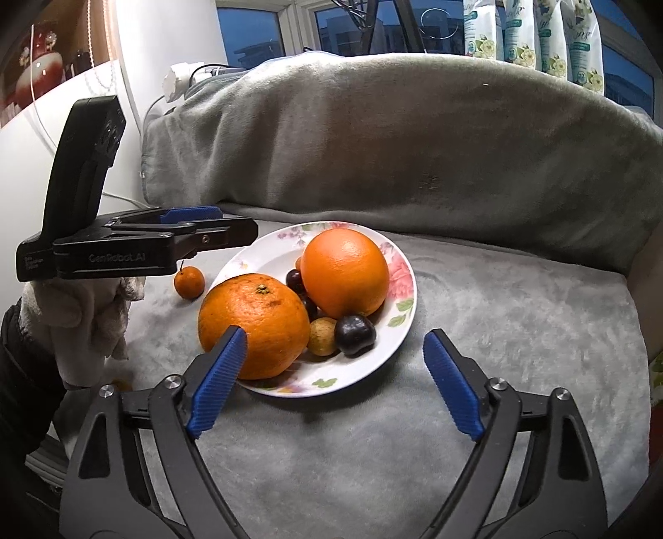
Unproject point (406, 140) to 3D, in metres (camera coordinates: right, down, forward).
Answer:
(0.069, -0.113, 0.213)

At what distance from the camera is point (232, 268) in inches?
9.23

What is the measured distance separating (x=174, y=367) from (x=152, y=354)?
39 millimetres

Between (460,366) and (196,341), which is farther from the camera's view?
(196,341)

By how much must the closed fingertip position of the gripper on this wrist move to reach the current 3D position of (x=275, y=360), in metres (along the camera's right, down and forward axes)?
(-0.034, 0.020, 0.006)

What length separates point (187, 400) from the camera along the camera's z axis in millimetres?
62

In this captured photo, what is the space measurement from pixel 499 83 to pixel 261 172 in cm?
29.7

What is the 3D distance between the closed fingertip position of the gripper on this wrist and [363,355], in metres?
0.042

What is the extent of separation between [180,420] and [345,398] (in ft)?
0.398

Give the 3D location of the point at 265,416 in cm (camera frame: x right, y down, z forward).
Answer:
(-4.7, 10.7, 14.9)

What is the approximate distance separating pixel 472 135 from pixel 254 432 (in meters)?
0.292

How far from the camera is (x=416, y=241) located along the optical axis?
0.867 feet

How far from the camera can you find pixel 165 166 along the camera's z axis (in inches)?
14.46

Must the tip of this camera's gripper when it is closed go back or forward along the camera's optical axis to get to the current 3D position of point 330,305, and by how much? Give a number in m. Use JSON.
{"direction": "forward", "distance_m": 0.044}

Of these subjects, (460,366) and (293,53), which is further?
(293,53)

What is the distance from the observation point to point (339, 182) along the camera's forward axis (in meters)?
0.276

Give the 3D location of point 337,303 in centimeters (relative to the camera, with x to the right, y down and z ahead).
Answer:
(0.3, 2.8, 16.9)

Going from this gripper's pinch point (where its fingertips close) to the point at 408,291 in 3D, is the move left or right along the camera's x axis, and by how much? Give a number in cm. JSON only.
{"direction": "right", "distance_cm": 5.4}

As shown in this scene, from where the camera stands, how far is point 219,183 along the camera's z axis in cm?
33.9

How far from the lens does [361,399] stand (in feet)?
0.497

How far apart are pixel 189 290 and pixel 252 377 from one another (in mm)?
152

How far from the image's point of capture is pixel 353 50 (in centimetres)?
77.3

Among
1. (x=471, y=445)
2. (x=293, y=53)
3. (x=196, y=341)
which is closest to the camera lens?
(x=471, y=445)

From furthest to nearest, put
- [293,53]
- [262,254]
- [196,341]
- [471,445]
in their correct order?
1. [293,53]
2. [262,254]
3. [196,341]
4. [471,445]

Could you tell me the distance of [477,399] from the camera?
6.3 centimetres

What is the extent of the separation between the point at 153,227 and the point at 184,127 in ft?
0.978

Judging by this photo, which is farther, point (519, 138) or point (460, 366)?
point (519, 138)
